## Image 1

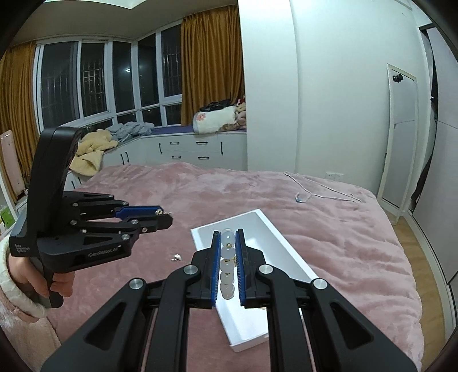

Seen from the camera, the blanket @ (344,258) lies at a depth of 372 millimetres.
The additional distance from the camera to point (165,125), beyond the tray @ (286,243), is 2138 millimetres.
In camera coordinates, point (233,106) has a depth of 1601 millimetres.
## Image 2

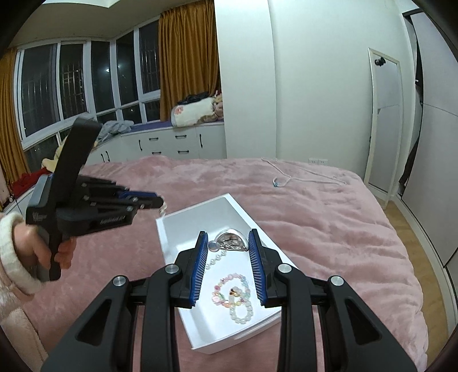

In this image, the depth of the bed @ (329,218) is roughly 433 millimetres.
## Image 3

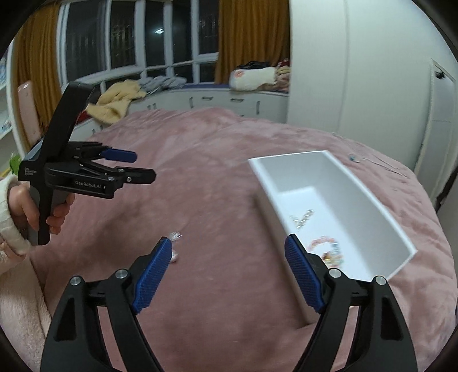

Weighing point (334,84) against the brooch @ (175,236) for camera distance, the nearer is the brooch @ (175,236).
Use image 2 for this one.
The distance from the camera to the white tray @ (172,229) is 395 millimetres.
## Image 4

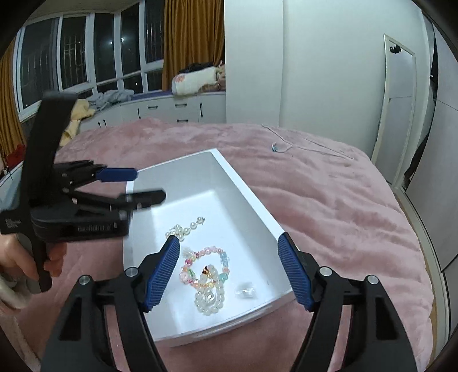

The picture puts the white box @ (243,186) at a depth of 248 millimetres.
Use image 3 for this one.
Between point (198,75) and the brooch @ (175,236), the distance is 2615 millimetres.
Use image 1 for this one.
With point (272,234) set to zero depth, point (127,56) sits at 1546 millimetres.
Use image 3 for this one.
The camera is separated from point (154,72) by 2104 millimetres.
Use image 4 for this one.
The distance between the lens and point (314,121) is 1094 millimetres.
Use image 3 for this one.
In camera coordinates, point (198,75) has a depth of 2170 millimetres.
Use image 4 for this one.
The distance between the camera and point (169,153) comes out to 528 millimetres.
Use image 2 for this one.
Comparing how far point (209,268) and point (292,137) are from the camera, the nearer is point (209,268).
